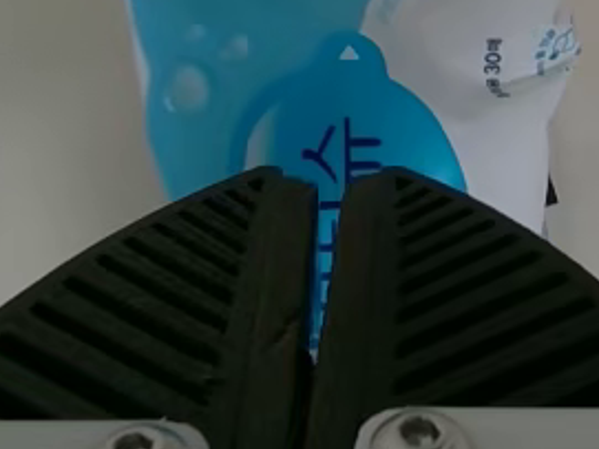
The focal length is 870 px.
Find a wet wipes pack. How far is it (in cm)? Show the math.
Position in the image: (332, 36)
Endpoints: (147, 111), (554, 108)
Span in pixels = √((554 - 147)² + (111 - 108)²) = 407 px
True span ≈ 7.5 cm
Distance = focal length × true span / span in pixels = 870 × 7.5 / 407 = 16.0 cm
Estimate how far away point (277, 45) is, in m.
0.154
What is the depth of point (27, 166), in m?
0.205
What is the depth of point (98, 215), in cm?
20.6
